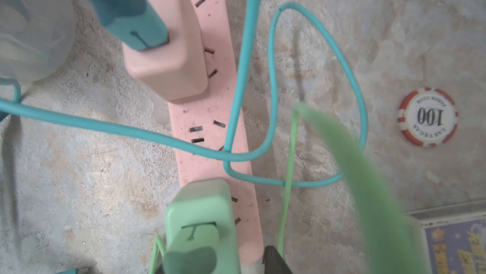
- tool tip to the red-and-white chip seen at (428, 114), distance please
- I estimate 6.9 inches.
